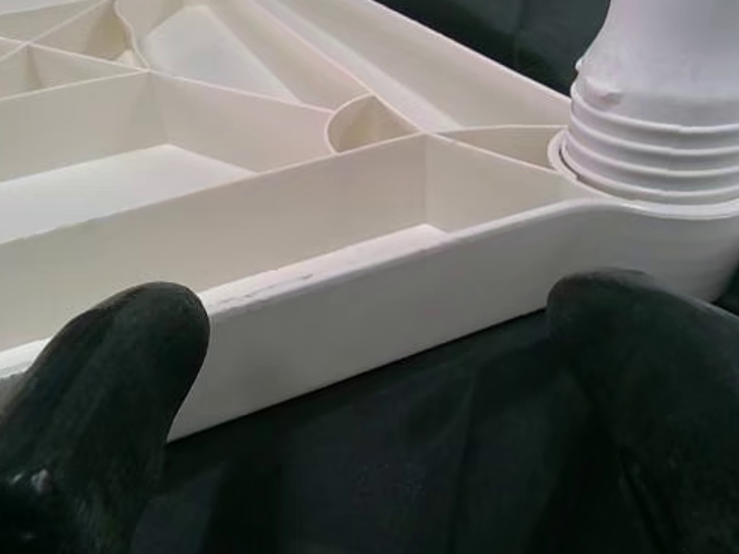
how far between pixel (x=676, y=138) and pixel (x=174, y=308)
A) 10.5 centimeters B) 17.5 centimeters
A)
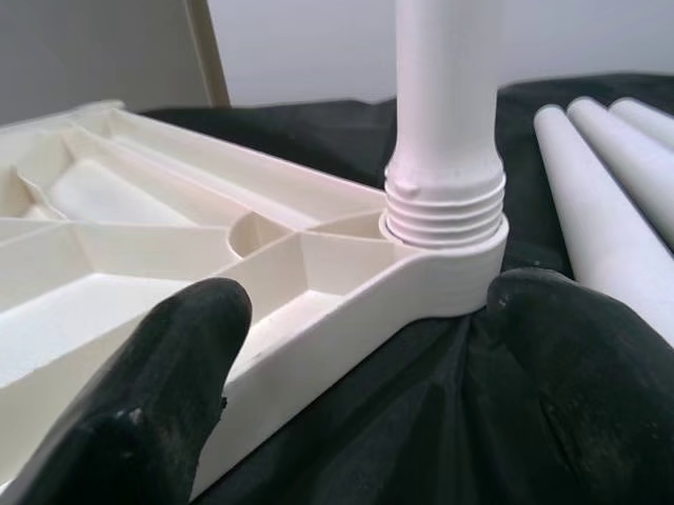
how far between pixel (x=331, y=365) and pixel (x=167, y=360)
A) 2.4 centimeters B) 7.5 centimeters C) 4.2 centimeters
B)
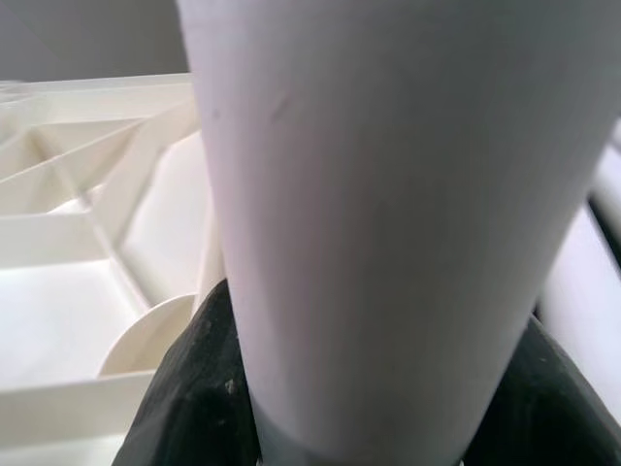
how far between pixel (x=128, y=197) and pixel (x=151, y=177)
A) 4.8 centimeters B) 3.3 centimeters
B)
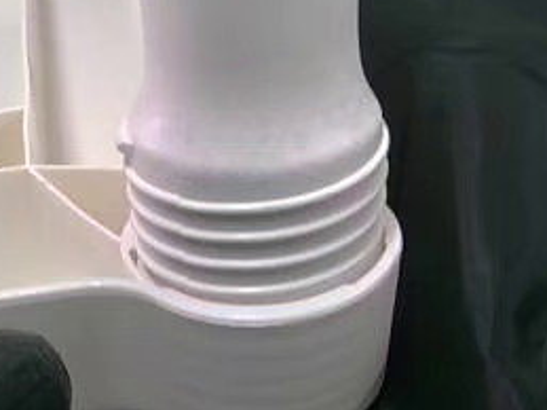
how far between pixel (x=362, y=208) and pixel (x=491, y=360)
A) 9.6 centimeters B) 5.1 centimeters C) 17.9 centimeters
B)
